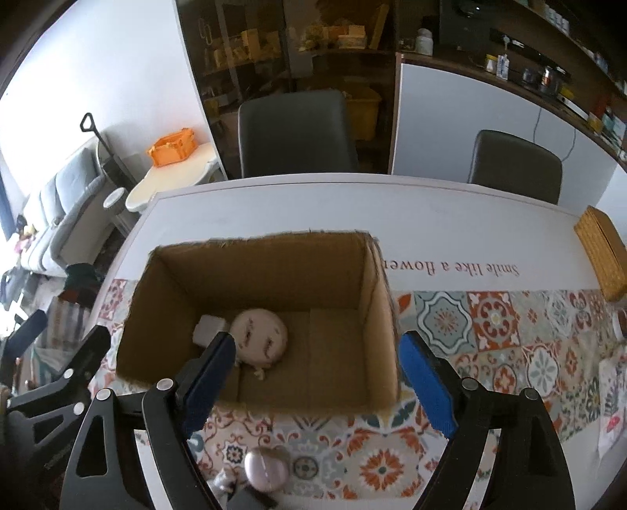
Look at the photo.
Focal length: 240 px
How far is the open cardboard box seen at <274, 274> from me, looking through this camera? (Unit: inches) Just the number. 9.9
Camera-wise, the point at <307, 107> or the white block seen at <210, 328>, which is closer? white block seen at <210, 328>
Judging from the image, how far is the open cardboard box seen at <274, 274> from the white block seen at <210, 328>? (Unit: inches) Just the number. 4.9
Find the distance between the point at <507, 247> and the camera. (Unit: inches) Just the number. 14.5
Can you tell how far the point at <475, 156> is from the camera? (Unit: inches) Just the number. 17.6
What is the distance between the camera and the point at <277, 184>? (Unit: inches) Just the number. 20.3
So how far away from us is the point at <247, 332> in this picture? (Unit: inches) Just the number. 10.9
Quick one: depth of the point at <149, 348>? (Unit: inches) Just the number. 7.8
